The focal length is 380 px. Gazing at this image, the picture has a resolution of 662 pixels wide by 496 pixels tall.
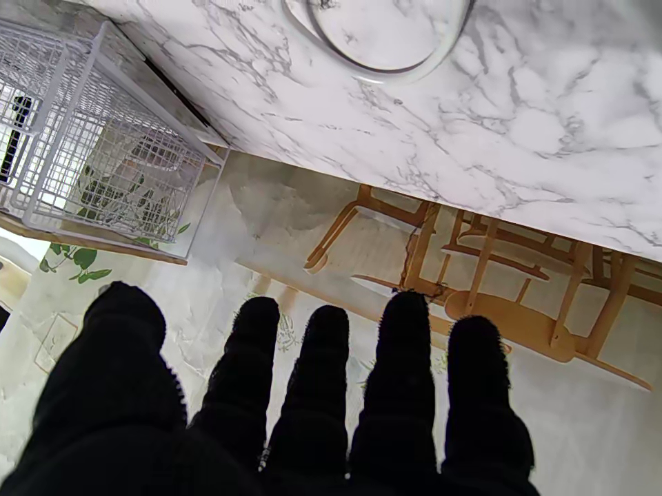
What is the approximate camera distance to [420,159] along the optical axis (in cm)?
34.0

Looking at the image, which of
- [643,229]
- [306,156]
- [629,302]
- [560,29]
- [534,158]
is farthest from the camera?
[629,302]

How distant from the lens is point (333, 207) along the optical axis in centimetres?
70.9

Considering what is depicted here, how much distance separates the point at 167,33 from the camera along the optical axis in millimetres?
278

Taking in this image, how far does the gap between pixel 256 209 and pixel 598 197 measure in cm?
57.4

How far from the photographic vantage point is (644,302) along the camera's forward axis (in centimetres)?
56.8

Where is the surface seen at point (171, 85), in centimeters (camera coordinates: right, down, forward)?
(-16.5, -16.7, 38.0)

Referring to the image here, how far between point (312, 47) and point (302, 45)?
11mm

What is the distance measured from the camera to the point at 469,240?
0.638 meters

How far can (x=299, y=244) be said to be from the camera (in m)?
0.700

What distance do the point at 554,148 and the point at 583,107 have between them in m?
0.047

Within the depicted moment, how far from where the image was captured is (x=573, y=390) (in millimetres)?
529

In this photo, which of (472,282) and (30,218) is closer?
(30,218)

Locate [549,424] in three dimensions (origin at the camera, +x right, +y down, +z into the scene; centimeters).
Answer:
(29.0, 23.6, 51.8)

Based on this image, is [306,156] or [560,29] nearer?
[560,29]

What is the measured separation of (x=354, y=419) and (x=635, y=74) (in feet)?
1.740

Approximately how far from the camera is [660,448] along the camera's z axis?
0.488 metres

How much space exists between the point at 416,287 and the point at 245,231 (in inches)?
13.45

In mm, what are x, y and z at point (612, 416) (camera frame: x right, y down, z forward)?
(363, 219, 510)

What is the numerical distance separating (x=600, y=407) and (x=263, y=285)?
52.9 centimetres

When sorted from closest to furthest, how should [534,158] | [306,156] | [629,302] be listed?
[534,158] < [306,156] < [629,302]

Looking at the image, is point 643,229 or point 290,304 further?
point 290,304

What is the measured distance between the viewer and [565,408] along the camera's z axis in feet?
1.714
